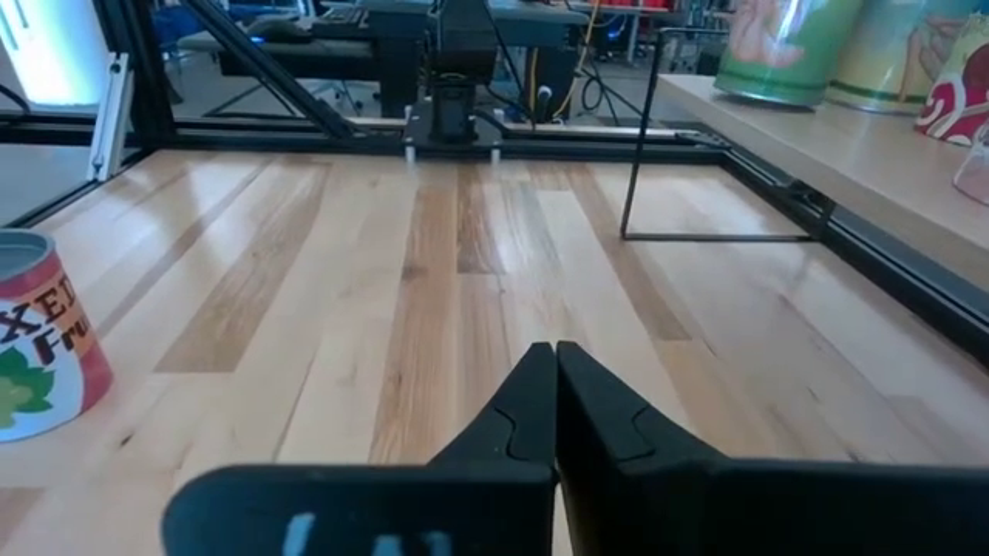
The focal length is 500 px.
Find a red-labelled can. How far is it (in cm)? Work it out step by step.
Location: (56, 377)
Endpoints: (56, 254), (56, 425)
Size in the image = 425 - 254 = 171 px
Physical size ≈ 8.7 cm
Distance = focal length · physical size / size in the image = 500 · 8.7 / 171 = 25.4 cm
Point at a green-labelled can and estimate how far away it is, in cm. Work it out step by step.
Location: (788, 37)
Endpoints: (732, 28), (836, 58)
Size in the image = √((836 - 732)² + (58 - 28)²) = 108 px
Physical size ≈ 6.7 cm
Distance = focal length · physical size / size in the image = 500 · 6.7 / 108 = 31.0 cm
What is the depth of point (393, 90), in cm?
103.3
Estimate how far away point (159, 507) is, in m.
0.218
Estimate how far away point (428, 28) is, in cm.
56.5
